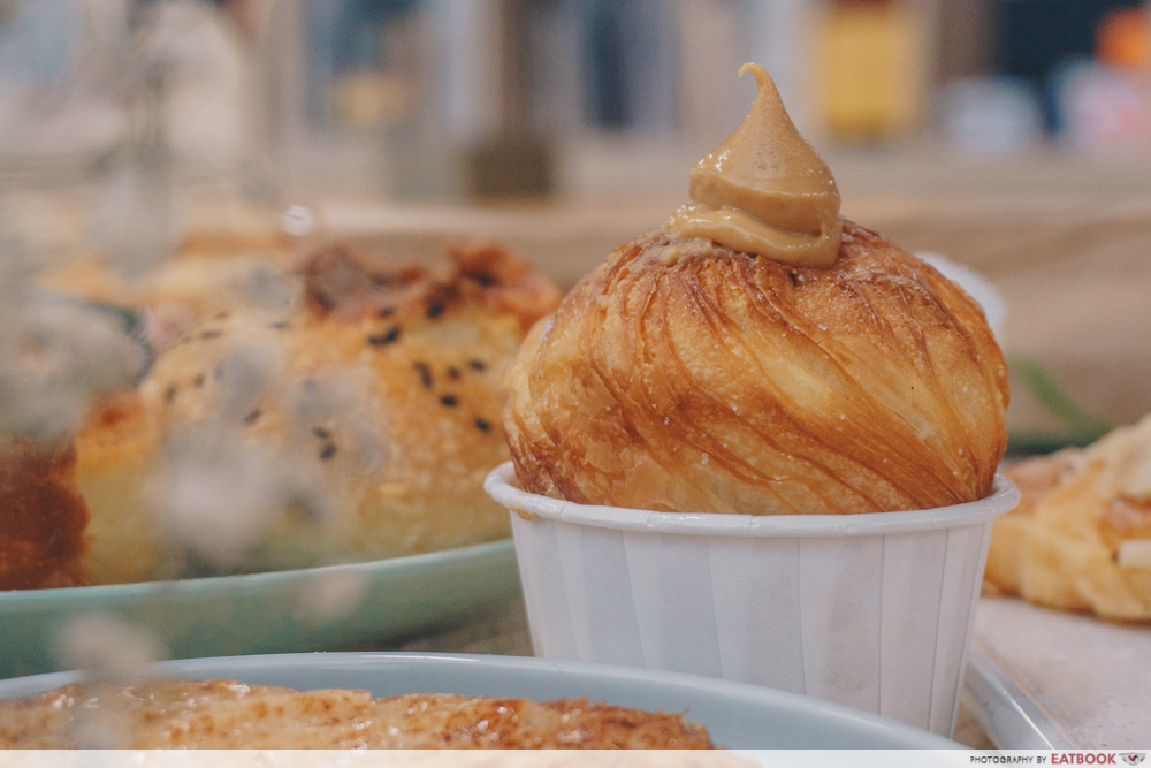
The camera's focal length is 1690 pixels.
Measure the width of the glazed pastry at (760, 356) from the image. No need to be exact. 7 cm.
With the gripper opened to 5 cm, will the peanut butter swirl fit between the fingers? Yes.
What distance separates the peanut butter swirl from the camera? No need to be exact. 24 cm.
depth from camera for the glazed pastry at (760, 356)
No need to be exact. 23 cm.
